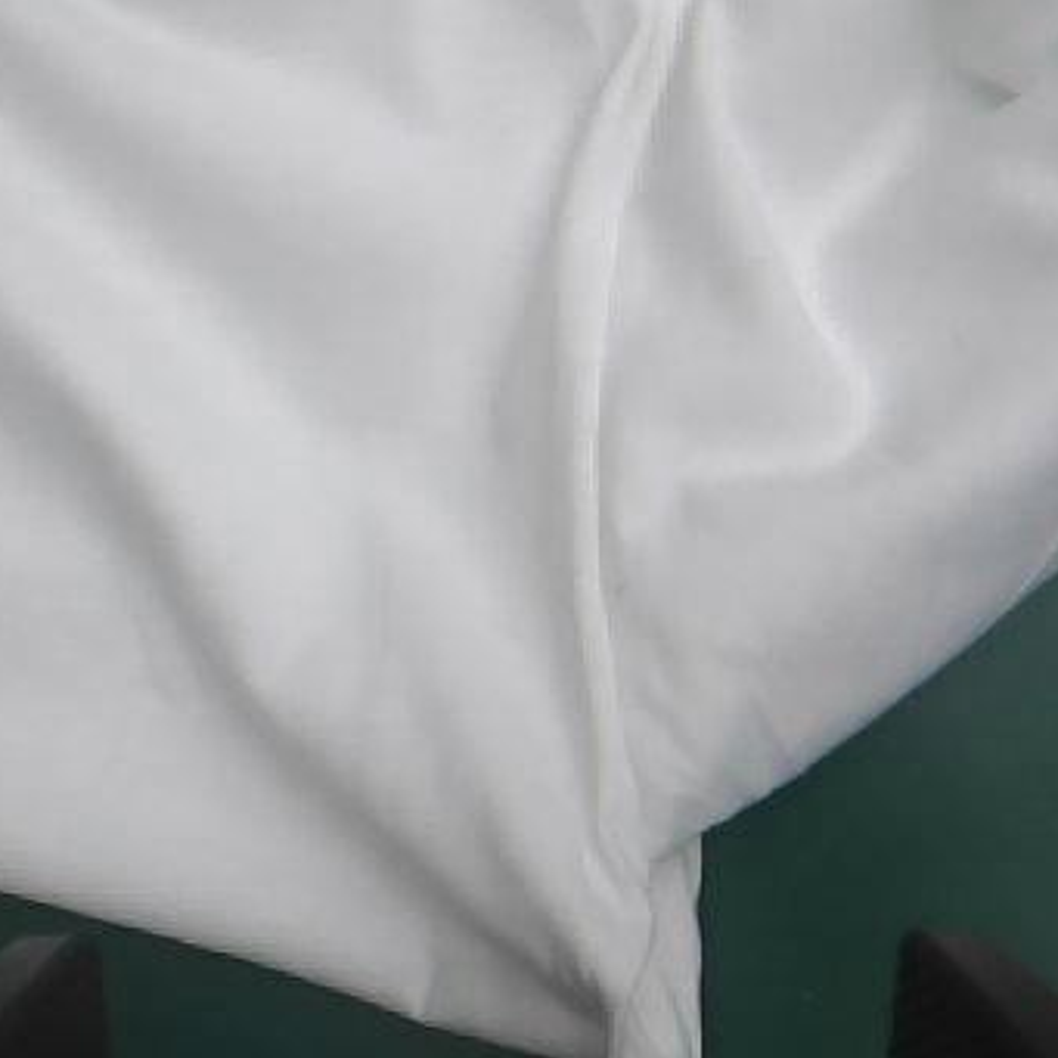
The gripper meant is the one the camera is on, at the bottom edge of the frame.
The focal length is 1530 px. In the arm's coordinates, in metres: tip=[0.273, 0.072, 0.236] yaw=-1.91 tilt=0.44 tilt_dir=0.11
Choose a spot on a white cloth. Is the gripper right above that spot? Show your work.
White cloth: at (259, 463)
Spot straight below the gripper: (646, 851)
Offset right in the image ~ -0.074 m
Offset up in the image ~ 0.071 m
Image right, in the arm's axes = (cos(yaw), sin(yaw)) = (cos(-1.91), sin(-1.91)) = (-0.333, -0.943)
Image up, in the arm's axes = (-sin(yaw), cos(yaw)) = (0.943, -0.333)
Move = offset right * image right + offset up * image up = -0.074 * (-0.333, -0.943) + 0.071 * (0.943, -0.333) = (0.092, 0.046) m
New position = tip + move = (0.273, 0.072) + (0.092, 0.046) = (0.365, 0.118) m
Length of the move = sqrt(0.092**2 + 0.046**2) = 0.103 m
Lined up (within 0.02 m)? 0.103 >= 0.02, so no
